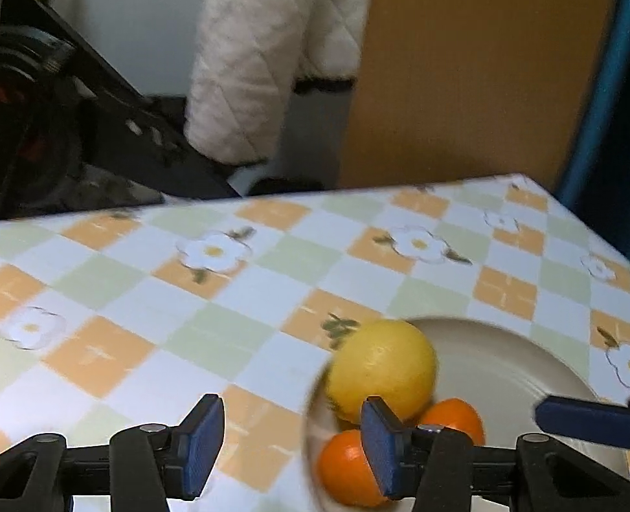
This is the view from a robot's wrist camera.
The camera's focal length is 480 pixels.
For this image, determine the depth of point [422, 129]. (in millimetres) 622 millimetres.
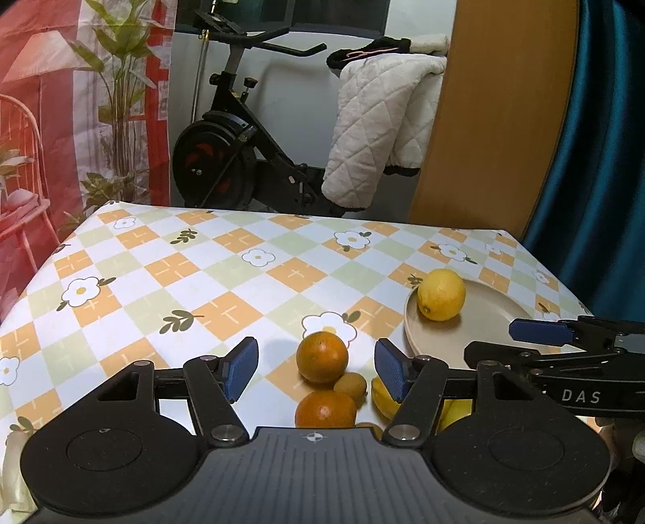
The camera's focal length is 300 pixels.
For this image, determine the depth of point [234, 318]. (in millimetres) 295 millimetres.
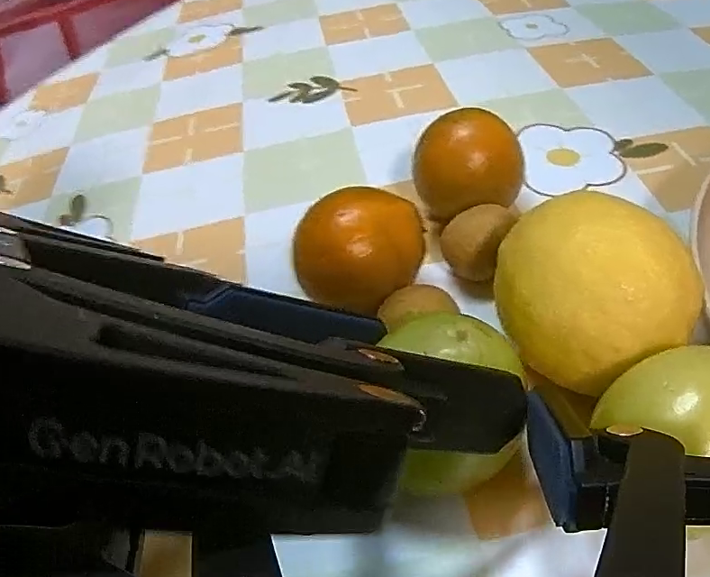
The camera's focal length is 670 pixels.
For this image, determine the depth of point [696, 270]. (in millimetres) 166 millimetres.
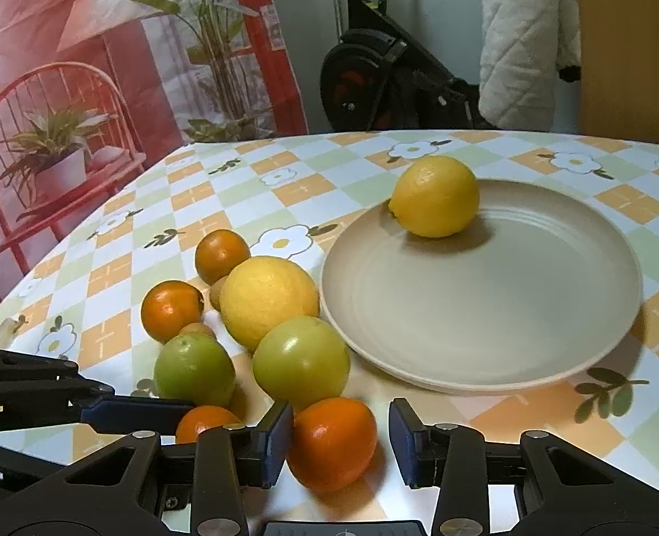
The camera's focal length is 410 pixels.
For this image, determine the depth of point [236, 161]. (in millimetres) 547 millimetres.
